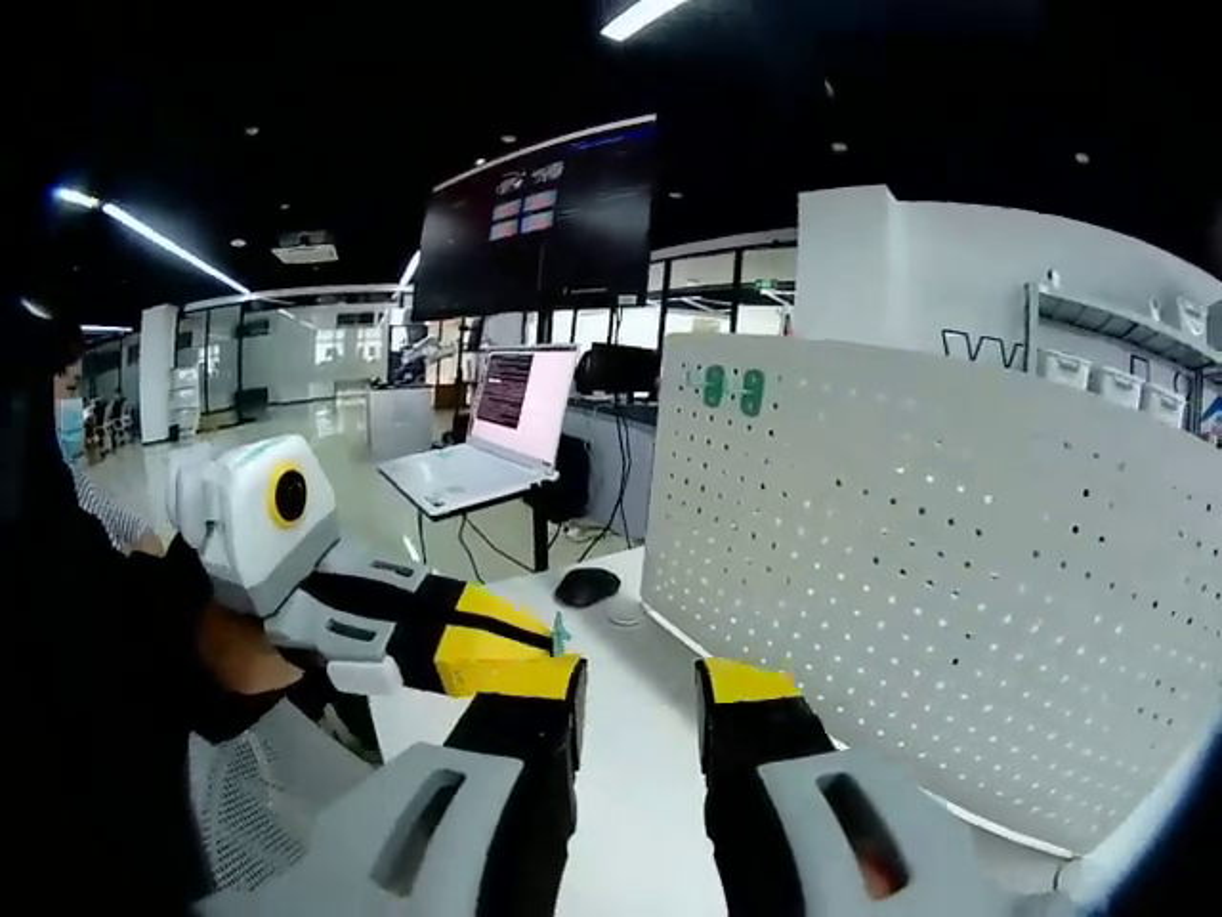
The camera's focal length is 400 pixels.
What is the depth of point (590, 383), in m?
2.901
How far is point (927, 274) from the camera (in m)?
1.983
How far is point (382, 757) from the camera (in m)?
0.244
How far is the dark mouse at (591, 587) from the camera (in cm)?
59.0
